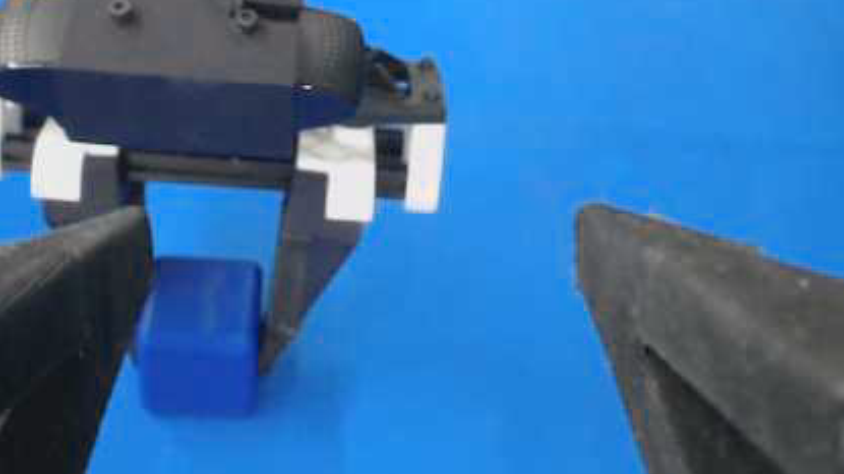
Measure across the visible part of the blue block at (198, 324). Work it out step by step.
Physical size ≈ 5.3 cm
Edge pixels: (195, 415), (201, 259)
Size in pixels = √((201 - 195)² + (415 - 259)²) = 156 px
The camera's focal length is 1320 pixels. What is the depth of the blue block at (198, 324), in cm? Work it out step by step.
Depth = focal length · physical size / size in pixels = 1320 · 5.3 / 156 = 44.8 cm
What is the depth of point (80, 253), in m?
0.129
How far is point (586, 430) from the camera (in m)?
0.471
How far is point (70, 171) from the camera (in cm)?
37.1
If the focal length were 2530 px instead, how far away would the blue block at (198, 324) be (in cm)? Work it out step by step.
Depth = focal length · physical size / size in pixels = 2530 · 5.3 / 156 = 86.0 cm
